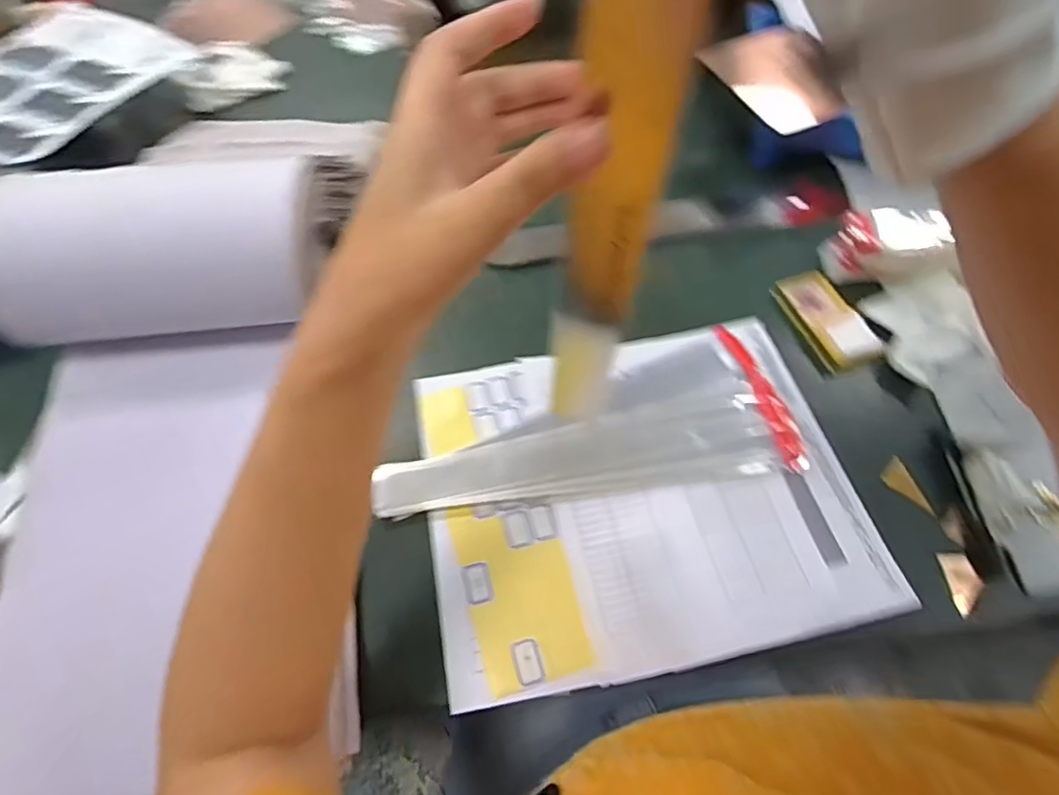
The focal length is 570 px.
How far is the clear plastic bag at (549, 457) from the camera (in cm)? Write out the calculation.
Endpoints: (372, 473), (793, 421)
Physical span ≈ 38.8 cm
Apparent span = sqrt((793 - 372)^2 + (473 - 421)^2) = 424 px
Depth = focal length * physical span / apparent span = 570 * 38.8 / 424 = 52.2 cm
